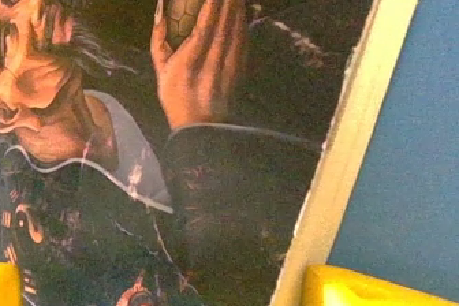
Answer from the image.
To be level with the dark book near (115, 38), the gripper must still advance 40 mm.
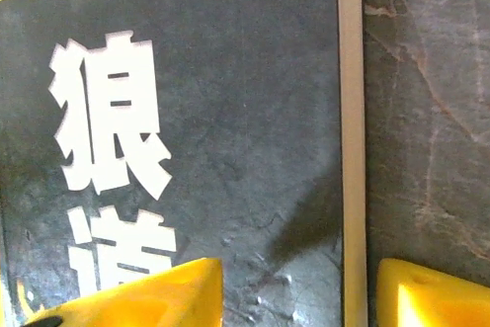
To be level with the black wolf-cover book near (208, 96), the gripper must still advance 18 mm.
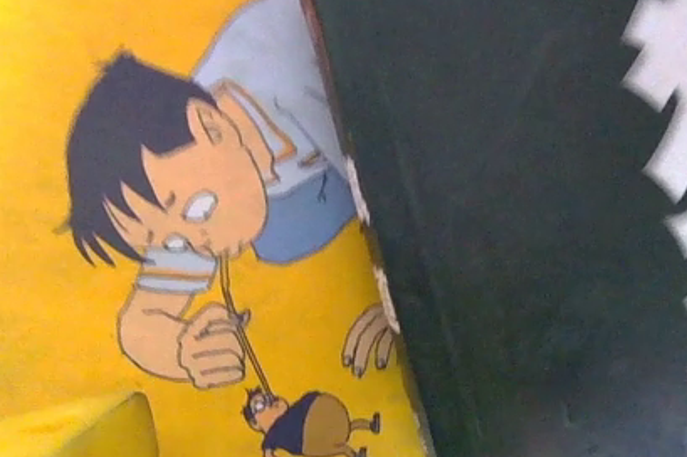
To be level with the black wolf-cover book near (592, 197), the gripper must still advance 27 mm.
